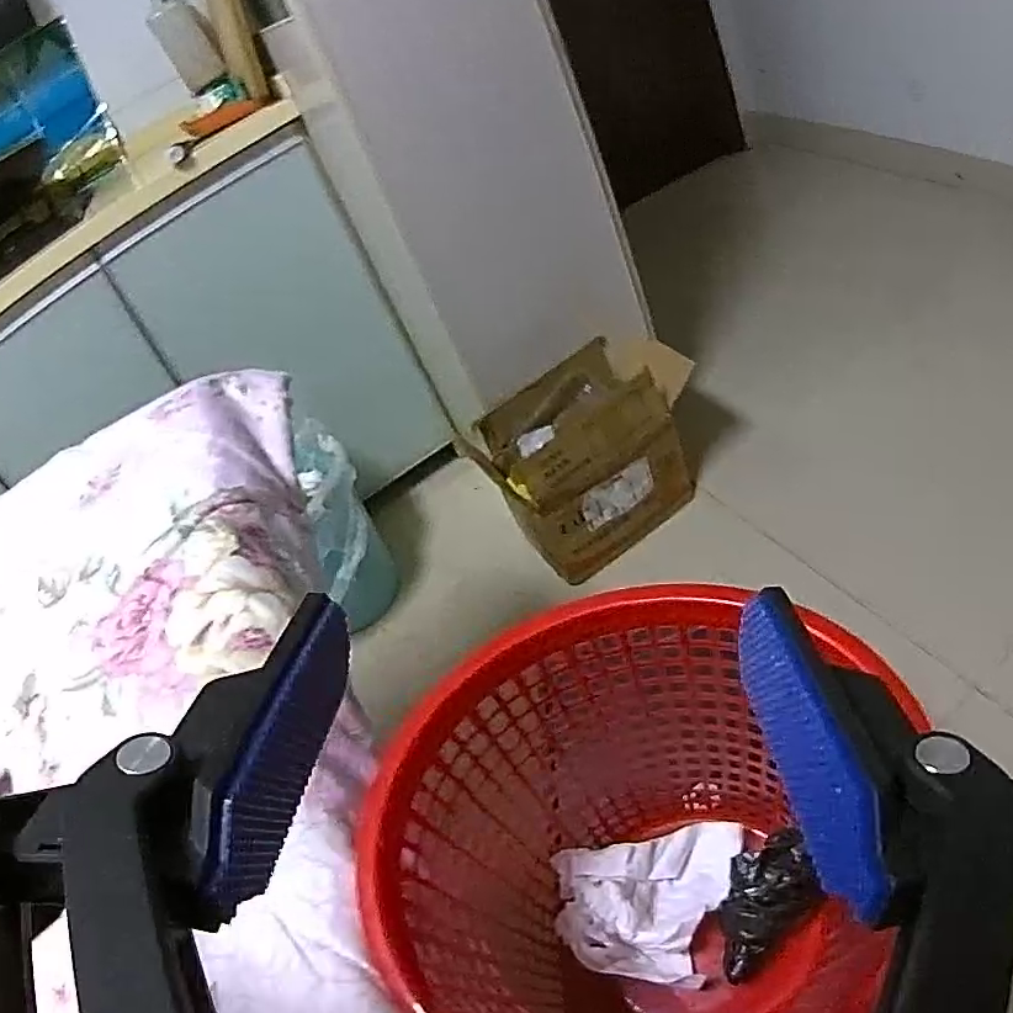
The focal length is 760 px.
**Question:** Can you tell me which is farther away, the cardboard box seen at (588, 459) or the red basket? Tell me briefly.
**Answer:** The cardboard box, I'd say.

**Question:** Would you mind estimating how wide the cardboard box seen at (588, 459) is, in inches? Tell me briefly.
**Answer:** roughly 12.7 inches

**Question:** The black plastic bag — depth, in inches? Tell me briefly.
**Answer:** Close to 12.2 inches.

